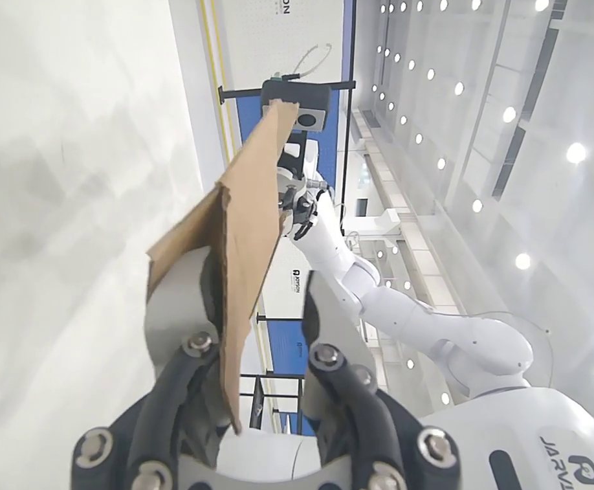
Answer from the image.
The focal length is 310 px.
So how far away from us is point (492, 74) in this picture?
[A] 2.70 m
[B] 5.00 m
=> B
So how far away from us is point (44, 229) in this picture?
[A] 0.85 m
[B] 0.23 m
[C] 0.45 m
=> B
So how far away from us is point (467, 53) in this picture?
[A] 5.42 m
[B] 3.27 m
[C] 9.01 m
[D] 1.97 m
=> A
